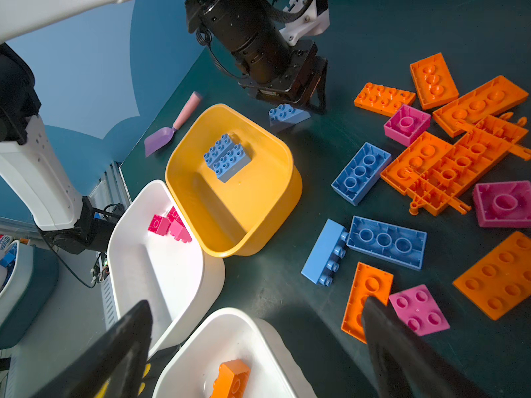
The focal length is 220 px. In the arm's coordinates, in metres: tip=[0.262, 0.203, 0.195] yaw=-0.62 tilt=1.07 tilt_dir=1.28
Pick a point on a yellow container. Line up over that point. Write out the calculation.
Yellow container: pixel (236, 212)
Where the gripper would land: (341, 314)
Offset right in the image ~ -0.138 m
Offset up in the image ~ 0.138 m
Image right, in the arm's axes = (cos(yaw), sin(yaw)) = (cos(-0.62), sin(-0.62)) = (0.814, -0.581)
Image up, in the arm's axes = (-sin(yaw), cos(yaw)) = (0.581, 0.814)
Move = offset right * image right + offset up * image up = -0.138 * (0.814, -0.581) + 0.138 * (0.581, 0.814) = (-0.032, 0.193) m
Goal = tip + move = (0.262, 0.203) + (-0.032, 0.193) = (0.230, 0.396) m
Distance to move = sqrt((-0.032)**2 + 0.193**2) = 0.196 m
Lined up before the move (within 0.02 m)? 0.196 >= 0.02, so no
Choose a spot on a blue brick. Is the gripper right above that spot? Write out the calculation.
Blue brick: pixel (393, 243)
Where the gripper would land: (341, 314)
Offset right in the image ~ 0.063 m
Offset up in the image ~ 0.056 m
Image right, in the arm's axes = (cos(yaw), sin(yaw)) = (cos(-0.62), sin(-0.62)) = (0.814, -0.581)
Image up, in the arm's axes = (-sin(yaw), cos(yaw)) = (0.581, 0.814)
Move = offset right * image right + offset up * image up = 0.063 * (0.814, -0.581) + 0.056 * (0.581, 0.814) = (0.084, 0.009) m
Goal = tip + move = (0.262, 0.203) + (0.084, 0.009) = (0.346, 0.212) m
Distance to move = sqrt(0.084**2 + 0.009**2) = 0.084 m
Lined up (within 0.02 m)? 0.084 >= 0.02, so no
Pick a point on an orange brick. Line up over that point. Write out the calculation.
Orange brick: pixel (486, 278)
Where the gripper would land: (341, 314)
Offset right in the image ~ 0.120 m
Offset up in the image ~ 0.022 m
Image right, in the arm's axes = (cos(yaw), sin(yaw)) = (cos(-0.62), sin(-0.62)) = (0.814, -0.581)
Image up, in the arm's axes = (-sin(yaw), cos(yaw)) = (0.581, 0.814)
Move = offset right * image right + offset up * image up = 0.120 * (0.814, -0.581) + 0.022 * (0.581, 0.814) = (0.110, -0.052) m
Goal = tip + move = (0.262, 0.203) + (0.110, -0.052) = (0.372, 0.151) m
Distance to move = sqrt(0.110**2 + (-0.052)**2) = 0.122 m
Lined up before the move (within 0.02 m)? 0.122 >= 0.02, so no
